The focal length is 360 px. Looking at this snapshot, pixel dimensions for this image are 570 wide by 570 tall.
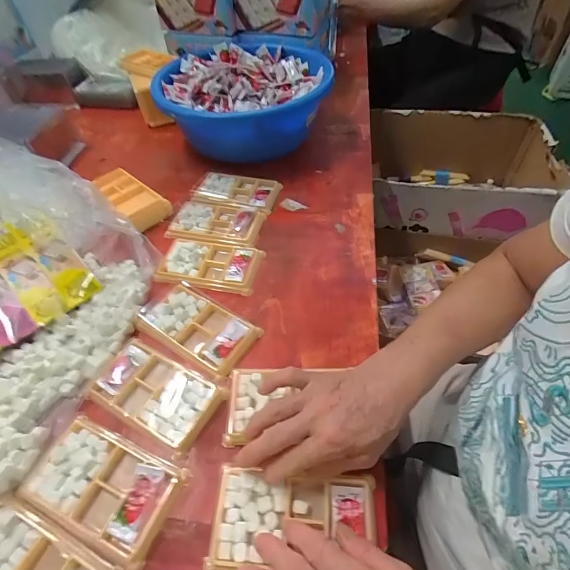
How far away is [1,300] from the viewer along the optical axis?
1.436 feet

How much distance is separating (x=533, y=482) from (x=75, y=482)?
36.3 centimetres

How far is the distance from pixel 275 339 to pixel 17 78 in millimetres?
894

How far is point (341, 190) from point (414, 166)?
24.02 inches

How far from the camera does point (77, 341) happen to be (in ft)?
1.383

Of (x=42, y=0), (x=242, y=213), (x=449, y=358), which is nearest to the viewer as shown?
(x=449, y=358)

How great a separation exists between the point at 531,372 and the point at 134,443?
1.138ft

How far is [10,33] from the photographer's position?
0.814m

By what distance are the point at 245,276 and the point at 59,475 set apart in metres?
0.284

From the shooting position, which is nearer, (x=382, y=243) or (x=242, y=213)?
(x=242, y=213)

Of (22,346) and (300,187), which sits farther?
(300,187)

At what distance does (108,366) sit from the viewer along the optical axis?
1.331 ft

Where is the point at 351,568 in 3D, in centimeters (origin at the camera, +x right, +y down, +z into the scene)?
(4.5, 19.4, 24.6)

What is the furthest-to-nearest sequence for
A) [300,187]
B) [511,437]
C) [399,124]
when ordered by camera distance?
[399,124], [300,187], [511,437]

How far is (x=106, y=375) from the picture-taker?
400 millimetres

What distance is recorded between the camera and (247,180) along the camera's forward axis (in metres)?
0.622

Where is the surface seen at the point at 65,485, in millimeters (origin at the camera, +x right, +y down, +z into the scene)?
(-198, 181, 324)

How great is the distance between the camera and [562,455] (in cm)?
21.5

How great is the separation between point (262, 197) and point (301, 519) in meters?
0.439

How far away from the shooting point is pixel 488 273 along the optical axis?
0.356 m

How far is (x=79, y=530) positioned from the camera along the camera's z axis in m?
0.304

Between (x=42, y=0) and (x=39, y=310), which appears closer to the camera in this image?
(x=39, y=310)

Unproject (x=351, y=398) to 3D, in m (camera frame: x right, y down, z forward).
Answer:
(0.055, 0.095, 0.301)
